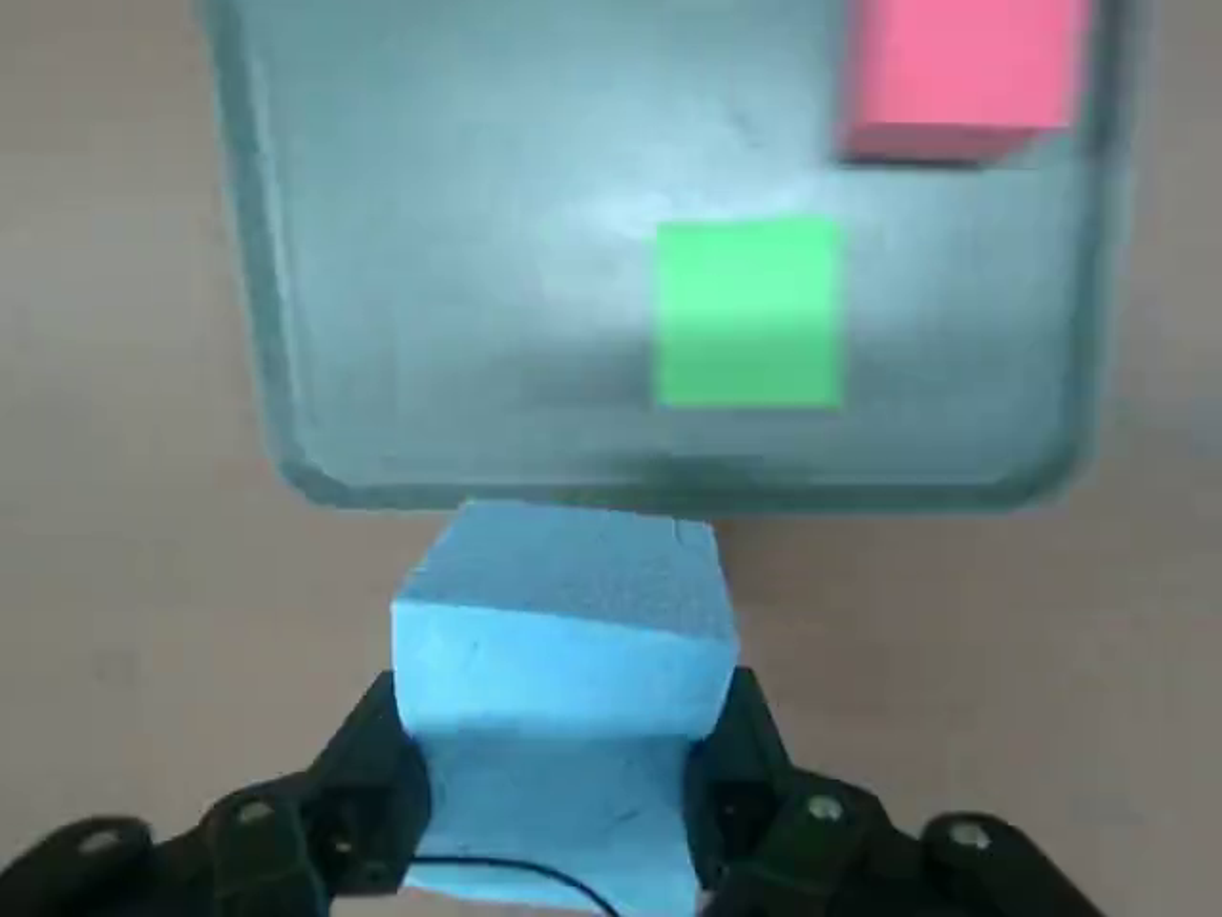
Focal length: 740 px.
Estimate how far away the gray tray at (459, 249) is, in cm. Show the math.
Physical size ≈ 36.0 cm
Edges: (241, 258), (1106, 258)
Apparent size = 1106 − 241 = 865 px
Depth = focal length × physical size / apparent size = 740 × 36.0 / 865 = 30.8 cm
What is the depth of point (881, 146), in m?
0.261
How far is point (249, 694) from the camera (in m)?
0.387
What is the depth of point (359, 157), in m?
0.315
